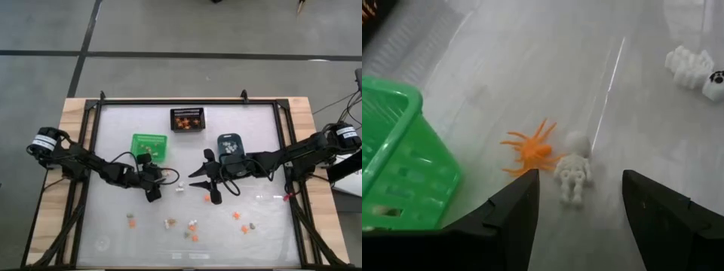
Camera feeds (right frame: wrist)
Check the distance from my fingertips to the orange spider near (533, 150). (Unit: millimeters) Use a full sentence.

From the end effector fingertips to the orange spider near (533, 150) it is 31mm.

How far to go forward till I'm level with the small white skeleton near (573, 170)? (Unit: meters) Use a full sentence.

The small white skeleton near (573, 170) lies ahead of the gripper tips, along the gripper axis, by 0.006m.

